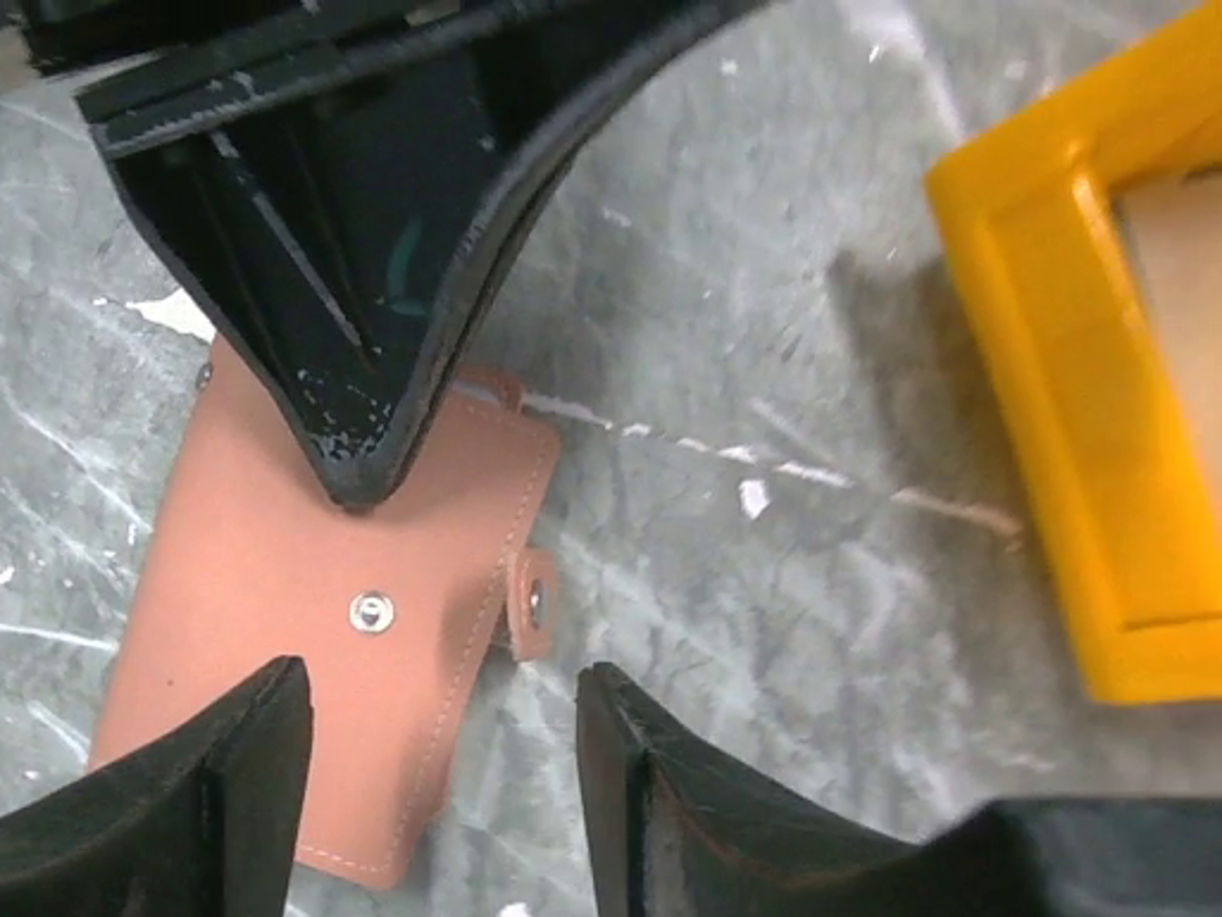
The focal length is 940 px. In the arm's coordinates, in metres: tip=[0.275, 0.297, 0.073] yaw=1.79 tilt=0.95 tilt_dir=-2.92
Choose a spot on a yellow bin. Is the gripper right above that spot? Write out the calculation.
Yellow bin: pixel (1104, 429)
Going straight down, the gripper lands at: (463, 660)
Offset right in the image: about 0.126 m
Offset up in the image: about 0.047 m
Image right, in the arm's axes = (cos(yaw), sin(yaw)) = (cos(1.79), sin(1.79)) = (-0.217, 0.976)
Image up, in the arm's axes = (-sin(yaw), cos(yaw)) = (-0.976, -0.217)
Move = offset right * image right + offset up * image up = 0.126 * (-0.217, 0.976) + 0.047 * (-0.976, -0.217) = (-0.073, 0.113) m
Goal = tip + move = (0.275, 0.297) + (-0.073, 0.113) = (0.202, 0.410) m
Length of the move = sqrt((-0.073)^2 + 0.113^2) = 0.135 m
Lined up (within 0.02 m)? 0.135 >= 0.02, so no
